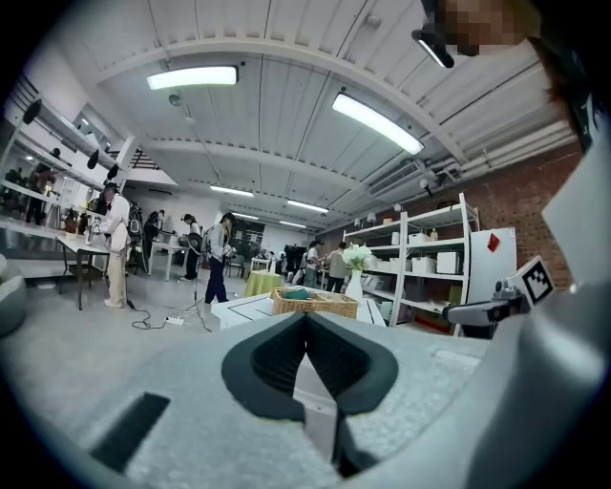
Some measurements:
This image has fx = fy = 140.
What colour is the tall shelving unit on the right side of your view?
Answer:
White
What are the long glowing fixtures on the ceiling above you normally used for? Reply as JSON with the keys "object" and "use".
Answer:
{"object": "ceiling lights", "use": "lighting the room"}
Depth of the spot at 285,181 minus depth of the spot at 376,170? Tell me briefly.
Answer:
Just about 1.20 meters.
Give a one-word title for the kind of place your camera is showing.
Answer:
Workshop
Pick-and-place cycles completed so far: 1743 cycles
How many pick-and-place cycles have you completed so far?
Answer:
I have completed 1743 pick-and-place cycles so far.
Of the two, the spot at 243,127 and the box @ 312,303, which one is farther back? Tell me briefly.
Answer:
That's the spot at 243,127.
